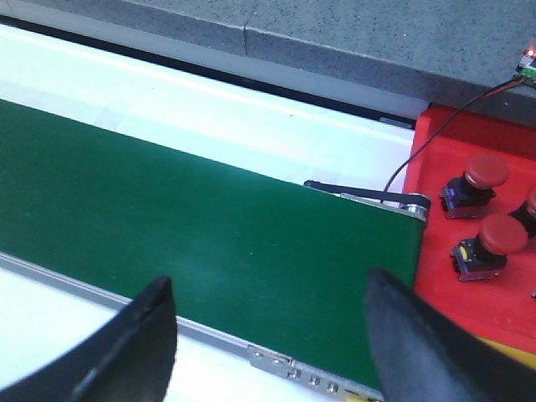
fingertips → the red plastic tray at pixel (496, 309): 36 cm.
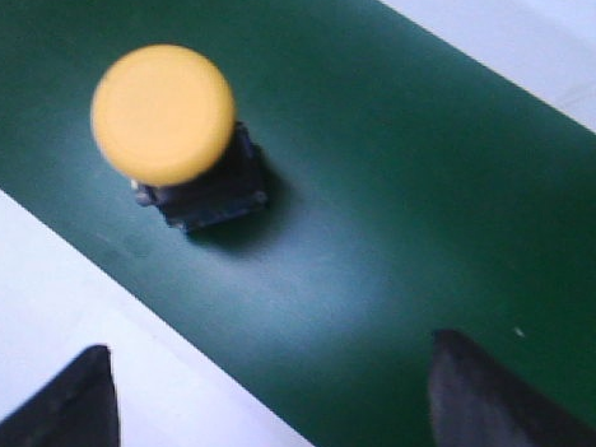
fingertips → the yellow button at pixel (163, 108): 8 cm.
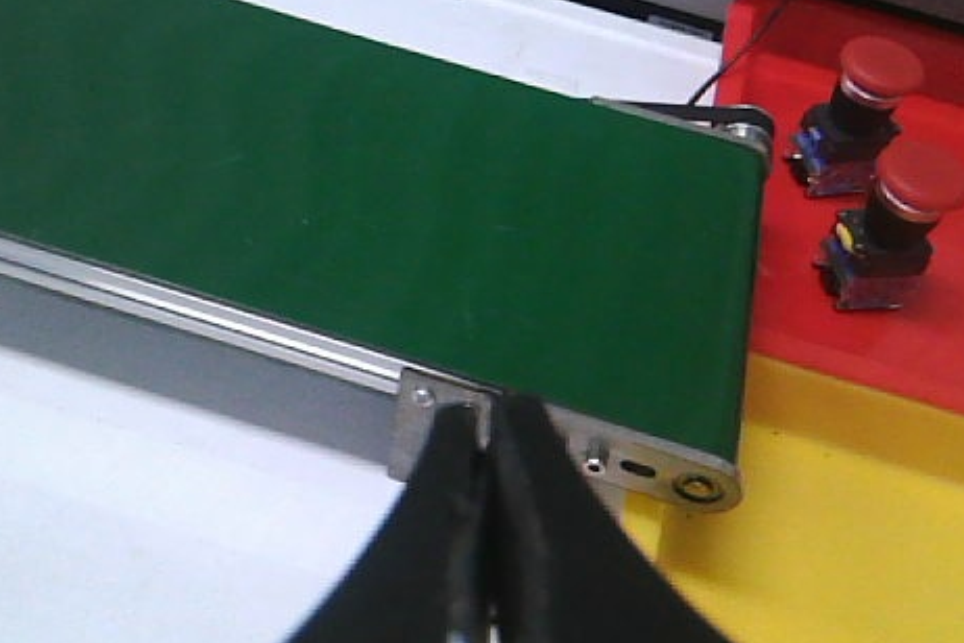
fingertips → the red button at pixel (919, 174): 35 cm.
